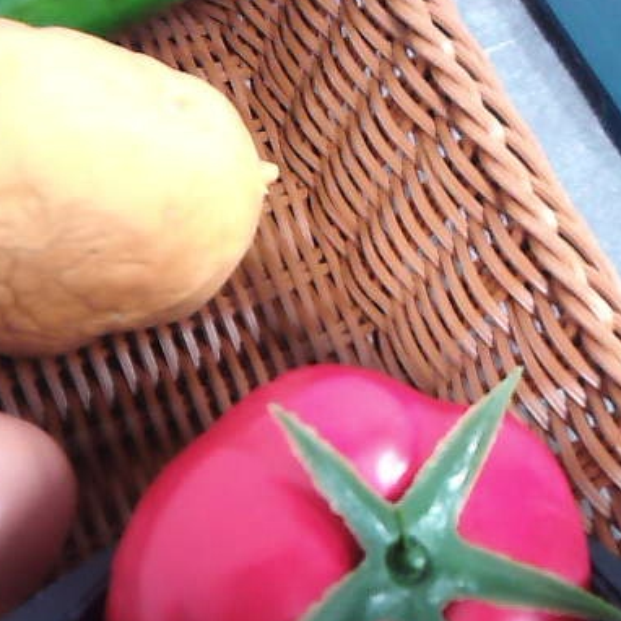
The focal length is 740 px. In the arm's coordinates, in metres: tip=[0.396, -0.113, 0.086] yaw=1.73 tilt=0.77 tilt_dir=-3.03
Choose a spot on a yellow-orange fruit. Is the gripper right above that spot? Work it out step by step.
Yellow-orange fruit: at (17, 174)
Spot straight below the gripper: (358, 556)
Gap right in the image: about -0.060 m
Gap up in the image: about 0.062 m
Image right, in the arm's axes = (cos(yaw), sin(yaw)) = (cos(1.73), sin(1.73)) = (-0.159, 0.987)
Image up, in the arm's axes = (-sin(yaw), cos(yaw)) = (-0.987, -0.159)
Move = gap right * image right + gap up * image up = -0.060 * (-0.159, 0.987) + 0.062 * (-0.987, -0.159) = (-0.052, -0.069) m
Target = tip + move = (0.396, -0.113) + (-0.052, -0.069) = (0.344, -0.182) m
Distance to move = sqrt((-0.052)^2 + (-0.069)^2) = 0.086 m
Lined up (within 0.02 m)? 0.086 >= 0.02, so no
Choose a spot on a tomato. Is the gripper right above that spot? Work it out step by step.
Tomato: at (348, 582)
Spot straight below the gripper: (358, 556)
Gap right in the image: about -0.004 m
Gap up in the image: about -0.010 m
Image right, in the arm's axes = (cos(yaw), sin(yaw)) = (cos(1.73), sin(1.73)) = (-0.159, 0.987)
Image up, in the arm's axes = (-sin(yaw), cos(yaw)) = (-0.987, -0.159)
Move = gap right * image right + gap up * image up = -0.004 * (-0.159, 0.987) + (-0.010) * (-0.987, -0.159) = (0.011, -0.002) m
Target = tip + move = (0.396, -0.113) + (0.011, -0.002) = (0.407, -0.115) m
Distance to move = sqrt(0.011^2 + (-0.002)^2) = 0.011 m
Lined up (within 0.02 m)? 0.011 < 0.02, so yes
